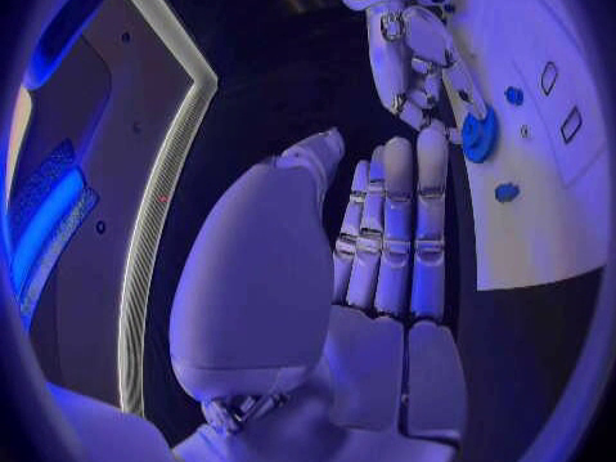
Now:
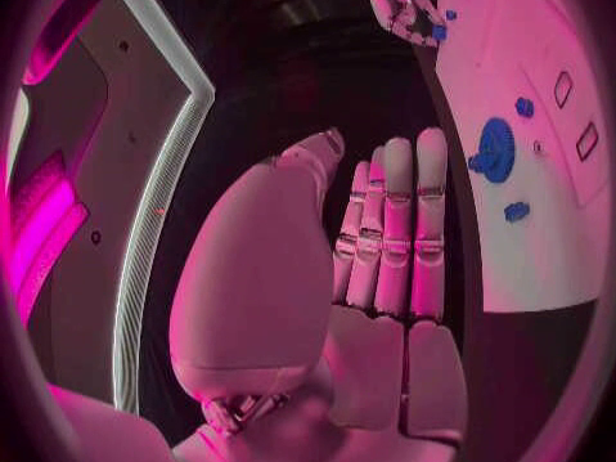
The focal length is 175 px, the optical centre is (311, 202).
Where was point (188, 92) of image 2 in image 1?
[190, 80]
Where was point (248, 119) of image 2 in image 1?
[251, 106]
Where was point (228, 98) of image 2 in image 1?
[231, 86]
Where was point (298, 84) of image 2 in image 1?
[301, 72]
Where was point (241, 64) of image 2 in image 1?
[243, 53]
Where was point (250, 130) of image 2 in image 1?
[253, 118]
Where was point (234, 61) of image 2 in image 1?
[237, 49]
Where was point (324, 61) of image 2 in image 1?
[327, 50]
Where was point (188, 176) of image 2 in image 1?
[191, 164]
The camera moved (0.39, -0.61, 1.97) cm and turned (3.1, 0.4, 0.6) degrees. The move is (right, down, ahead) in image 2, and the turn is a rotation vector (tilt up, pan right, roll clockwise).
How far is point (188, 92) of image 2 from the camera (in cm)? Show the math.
In image 1: (190, 80)
Lens distortion: too large to triangulate
Estimated depth ≈ 119.5 cm
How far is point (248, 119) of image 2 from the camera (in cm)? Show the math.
In image 1: (251, 106)
Lens distortion: too large to triangulate
Estimated depth ≈ 104.1 cm
